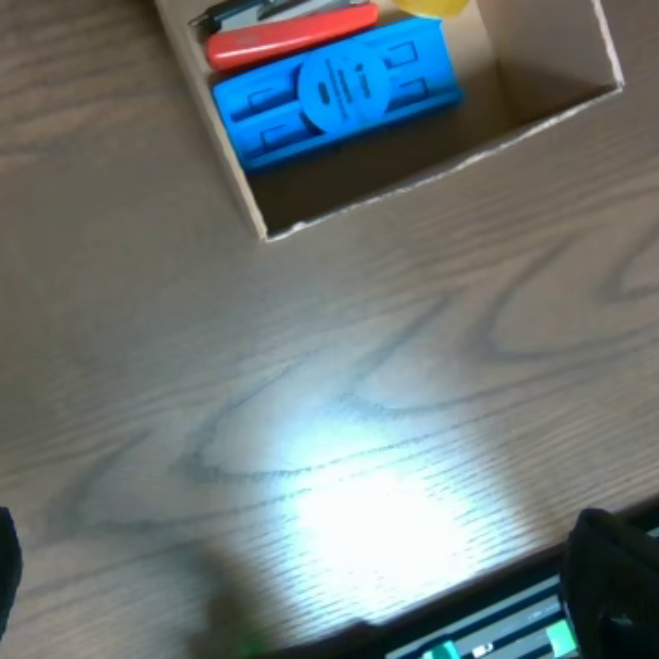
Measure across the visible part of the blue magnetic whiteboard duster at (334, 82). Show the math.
True span ≈ 5.1 cm
Edge pixels: (323, 48), (352, 134)
Apparent span = √((352 - 323)² + (134 - 48)²) = 91 px
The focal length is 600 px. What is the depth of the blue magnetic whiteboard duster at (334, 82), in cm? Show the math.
Distance from the camera = focal length × true span / apparent span = 600 × 5.1 / 91 = 33.6 cm
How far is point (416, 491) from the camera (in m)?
0.41
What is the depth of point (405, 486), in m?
0.41
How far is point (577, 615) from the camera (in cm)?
9.1
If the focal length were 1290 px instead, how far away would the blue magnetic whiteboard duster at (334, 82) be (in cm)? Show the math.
Distance from the camera = focal length × true span / apparent span = 1290 × 5.1 / 91 = 72.3 cm
